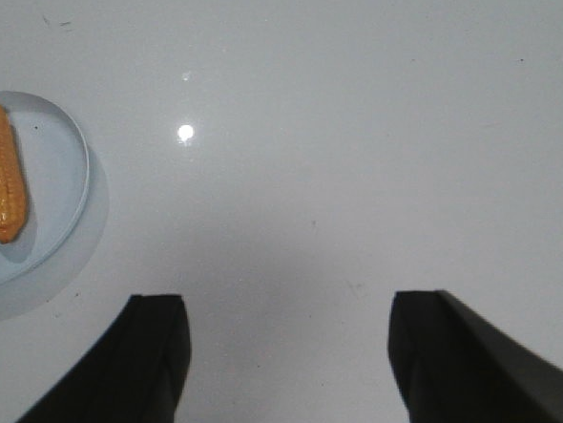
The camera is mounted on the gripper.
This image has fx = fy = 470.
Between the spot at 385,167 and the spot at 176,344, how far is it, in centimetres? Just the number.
33.5

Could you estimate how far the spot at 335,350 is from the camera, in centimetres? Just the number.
36.1

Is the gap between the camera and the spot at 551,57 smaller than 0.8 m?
yep

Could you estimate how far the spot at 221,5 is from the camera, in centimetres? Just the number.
48.0

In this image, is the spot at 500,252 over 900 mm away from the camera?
nope

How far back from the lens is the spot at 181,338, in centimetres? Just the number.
10.7

